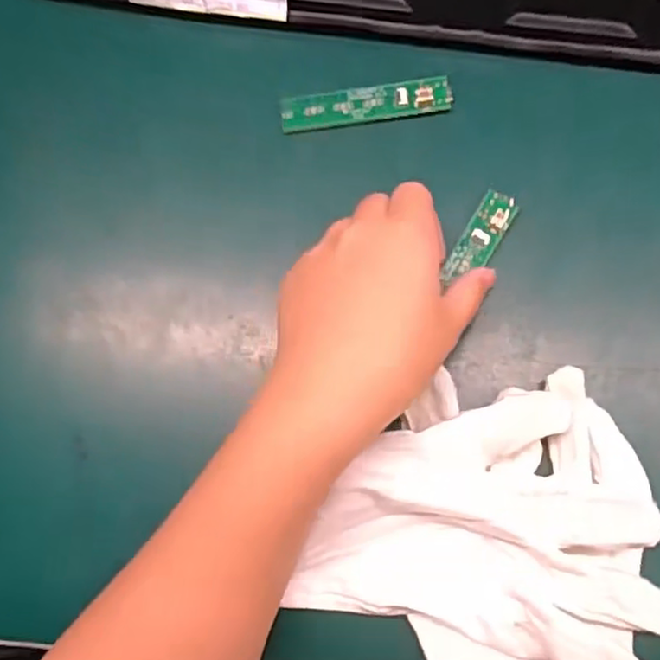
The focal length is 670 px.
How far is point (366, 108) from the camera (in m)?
0.326
